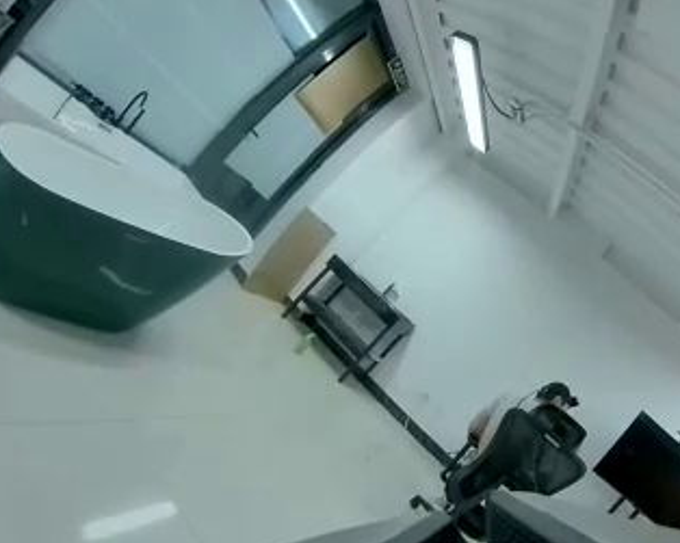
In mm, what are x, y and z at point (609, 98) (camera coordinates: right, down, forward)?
(1623, -1277, 1606)

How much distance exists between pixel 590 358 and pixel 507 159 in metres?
2.353

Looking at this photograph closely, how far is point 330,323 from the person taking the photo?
3.239 metres

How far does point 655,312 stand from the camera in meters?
2.182

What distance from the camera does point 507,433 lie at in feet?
4.449

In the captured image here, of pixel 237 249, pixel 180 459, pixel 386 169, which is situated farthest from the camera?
pixel 386 169

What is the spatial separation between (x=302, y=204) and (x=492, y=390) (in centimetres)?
262.4

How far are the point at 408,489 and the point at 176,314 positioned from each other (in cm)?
194.4

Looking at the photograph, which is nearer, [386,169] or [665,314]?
[665,314]

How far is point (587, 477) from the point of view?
2023 millimetres

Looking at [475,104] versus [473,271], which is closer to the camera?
[475,104]

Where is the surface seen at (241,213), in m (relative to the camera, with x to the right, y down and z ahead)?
(-0.960, -0.568, 3.387)

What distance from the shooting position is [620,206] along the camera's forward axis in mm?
2177

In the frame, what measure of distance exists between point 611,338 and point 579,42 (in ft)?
8.450

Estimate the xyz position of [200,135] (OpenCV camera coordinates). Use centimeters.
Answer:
(-113.3, -107.0, 268.4)

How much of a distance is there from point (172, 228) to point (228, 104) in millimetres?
1371

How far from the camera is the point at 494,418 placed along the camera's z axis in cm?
161.3

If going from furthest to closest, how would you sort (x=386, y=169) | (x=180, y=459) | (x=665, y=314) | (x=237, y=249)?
(x=386, y=169) → (x=665, y=314) → (x=237, y=249) → (x=180, y=459)

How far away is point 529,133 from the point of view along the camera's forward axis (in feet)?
8.725

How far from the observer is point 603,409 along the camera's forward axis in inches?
85.16

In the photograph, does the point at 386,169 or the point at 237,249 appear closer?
the point at 237,249

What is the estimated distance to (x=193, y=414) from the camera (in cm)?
148.0

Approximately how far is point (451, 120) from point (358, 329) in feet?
8.499
